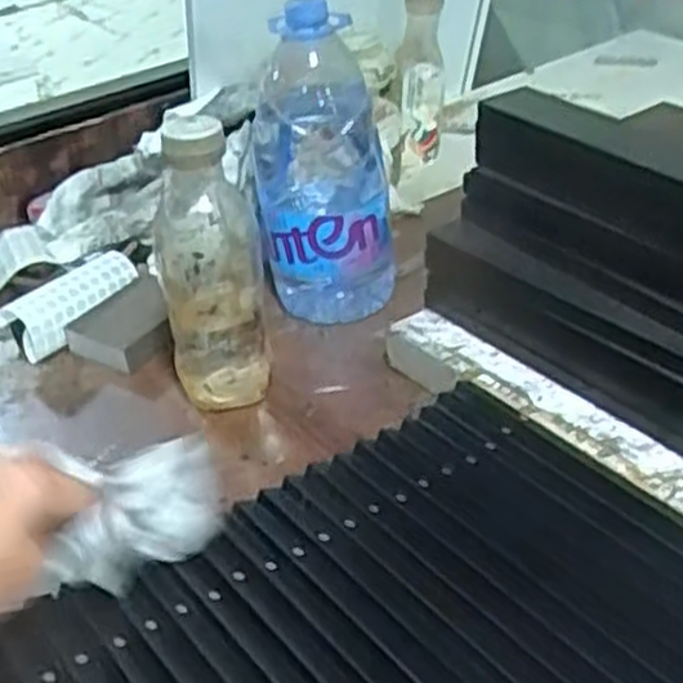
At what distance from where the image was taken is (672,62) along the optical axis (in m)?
1.20

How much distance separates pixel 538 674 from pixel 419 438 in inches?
7.25

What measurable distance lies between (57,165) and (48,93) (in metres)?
0.46

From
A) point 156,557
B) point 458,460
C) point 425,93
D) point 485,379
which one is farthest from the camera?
point 425,93

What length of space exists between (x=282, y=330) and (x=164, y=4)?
100.4 cm

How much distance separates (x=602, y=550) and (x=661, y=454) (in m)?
0.09

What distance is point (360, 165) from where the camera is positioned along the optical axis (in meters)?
0.74

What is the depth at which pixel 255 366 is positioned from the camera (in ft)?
2.29

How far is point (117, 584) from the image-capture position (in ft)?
1.68

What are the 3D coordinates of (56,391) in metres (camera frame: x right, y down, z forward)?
(-0.226, 0.040, 0.762)

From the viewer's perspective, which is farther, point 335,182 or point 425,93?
point 425,93

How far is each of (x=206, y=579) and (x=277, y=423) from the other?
0.20 metres

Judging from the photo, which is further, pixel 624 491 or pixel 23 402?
pixel 23 402

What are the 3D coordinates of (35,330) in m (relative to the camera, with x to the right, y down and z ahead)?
(-0.244, -0.008, 0.771)

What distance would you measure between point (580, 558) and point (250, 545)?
18.3 cm

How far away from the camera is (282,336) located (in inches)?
30.42

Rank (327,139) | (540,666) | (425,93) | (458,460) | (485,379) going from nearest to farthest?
(540,666) < (458,460) < (485,379) < (327,139) < (425,93)

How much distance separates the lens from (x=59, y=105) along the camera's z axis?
1382 mm

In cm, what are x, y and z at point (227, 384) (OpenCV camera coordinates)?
(-8.3, 3.2, 69.8)

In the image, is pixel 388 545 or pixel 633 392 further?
pixel 633 392

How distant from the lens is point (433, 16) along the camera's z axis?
3.183ft

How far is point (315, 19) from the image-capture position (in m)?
0.69

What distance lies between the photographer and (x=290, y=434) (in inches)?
27.11
